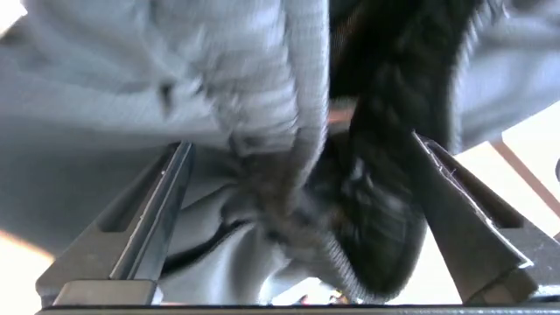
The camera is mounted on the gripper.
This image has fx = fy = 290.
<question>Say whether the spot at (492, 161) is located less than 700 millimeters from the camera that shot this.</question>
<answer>no</answer>
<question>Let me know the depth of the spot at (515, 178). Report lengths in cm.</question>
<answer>about 122.9 centimeters</answer>
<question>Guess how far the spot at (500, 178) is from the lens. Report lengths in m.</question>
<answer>about 1.251 meters</answer>
